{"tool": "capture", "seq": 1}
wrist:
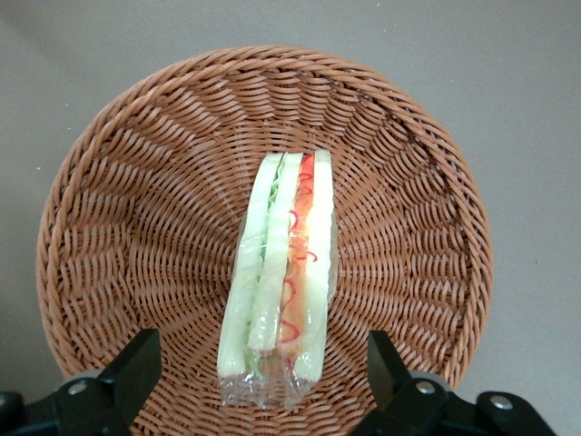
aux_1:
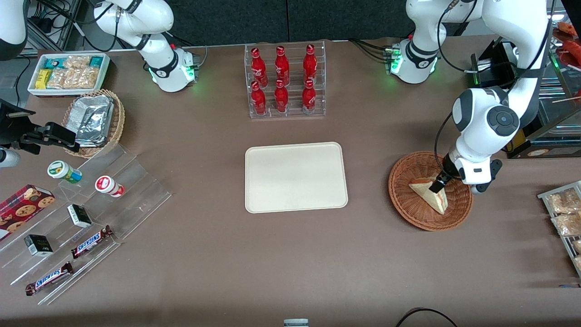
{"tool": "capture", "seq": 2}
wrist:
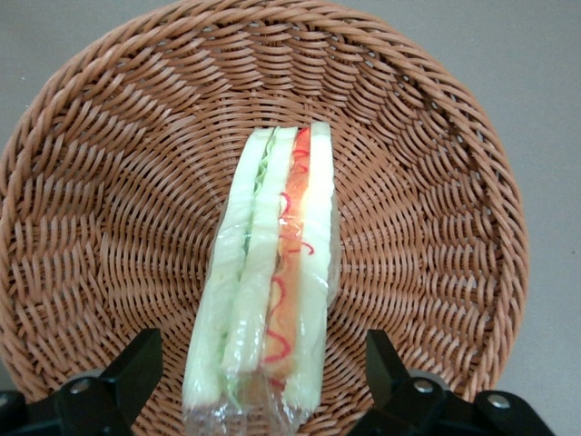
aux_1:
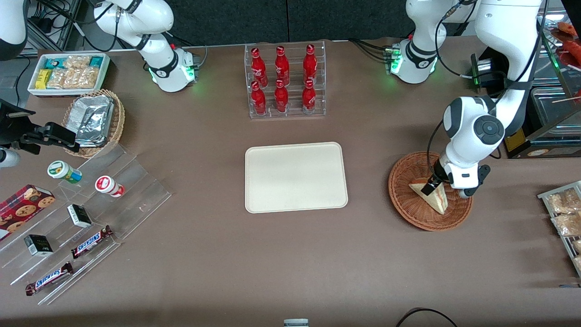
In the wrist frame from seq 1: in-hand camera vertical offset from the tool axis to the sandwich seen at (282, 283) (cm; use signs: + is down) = -2.1
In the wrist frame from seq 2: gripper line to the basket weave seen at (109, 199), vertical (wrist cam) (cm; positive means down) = -5.6
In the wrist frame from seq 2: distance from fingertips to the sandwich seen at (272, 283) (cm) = 4.0
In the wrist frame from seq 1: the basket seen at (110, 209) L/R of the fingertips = left
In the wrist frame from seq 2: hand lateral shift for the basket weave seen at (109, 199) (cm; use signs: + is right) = -10.5
